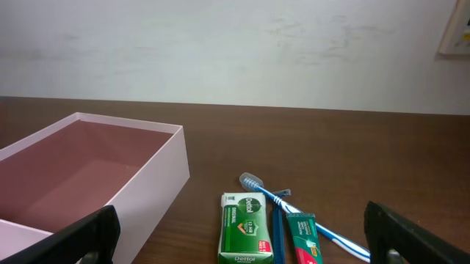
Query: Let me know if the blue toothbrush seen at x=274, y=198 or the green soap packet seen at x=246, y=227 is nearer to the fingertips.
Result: Nearer: the green soap packet
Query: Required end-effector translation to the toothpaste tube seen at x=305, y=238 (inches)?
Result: Should be 3.0 inches right, 5.5 inches down and 4.5 inches forward.
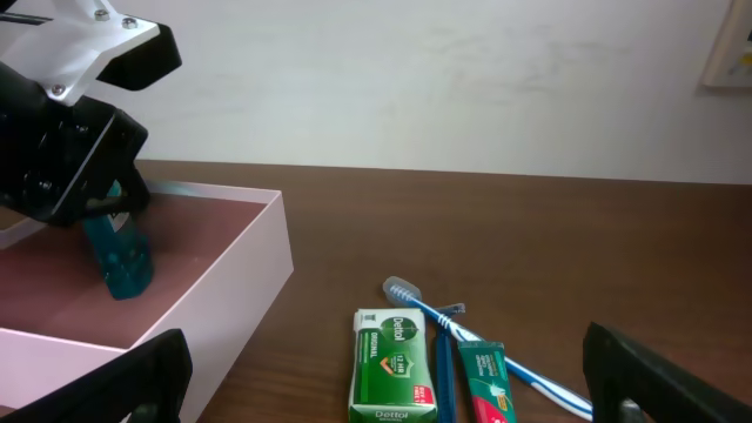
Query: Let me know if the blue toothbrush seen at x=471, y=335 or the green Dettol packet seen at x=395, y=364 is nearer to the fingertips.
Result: Nearer: the green Dettol packet
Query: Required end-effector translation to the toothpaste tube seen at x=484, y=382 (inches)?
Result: Should be 2.9 inches right, 5.6 inches down and 4.5 inches forward.
